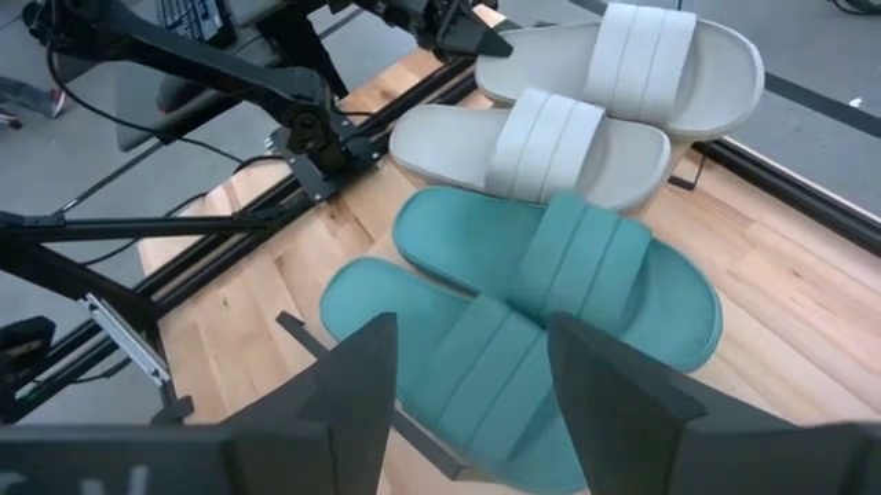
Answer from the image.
**Question:** Where's the wide strap at column 647, row 33 relative to the claw, left or right?
**Answer:** Right.

**Question:** In this image, is the pale grey slide at column 527, row 151 less than 10 centimeters from the tips of the fingers?
**Answer:** No.

**Question:** Along the direction of approach, how far does the teal-green rubber slide sandal at column 475, row 384 lie ahead of the tips?
**Answer:** 13.5 centimeters.

